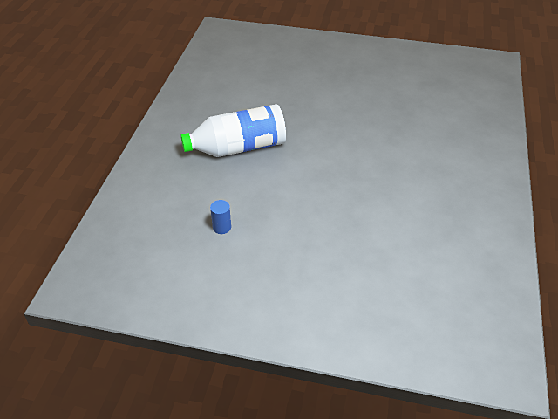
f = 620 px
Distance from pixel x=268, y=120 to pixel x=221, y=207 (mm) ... 197
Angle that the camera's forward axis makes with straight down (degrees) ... 44
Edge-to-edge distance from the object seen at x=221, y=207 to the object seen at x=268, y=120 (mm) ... 127
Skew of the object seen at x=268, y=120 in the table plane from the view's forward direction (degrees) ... 73
